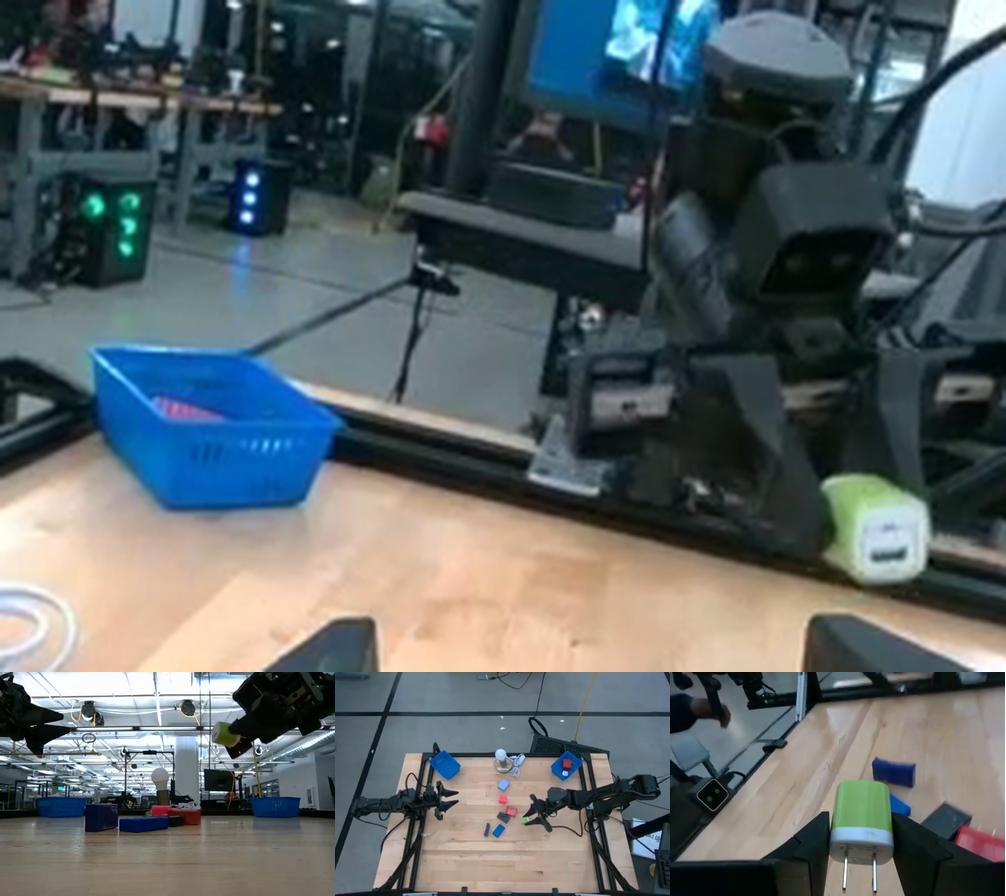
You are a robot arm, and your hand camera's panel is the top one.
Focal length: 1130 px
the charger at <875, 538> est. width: 3.3 cm.
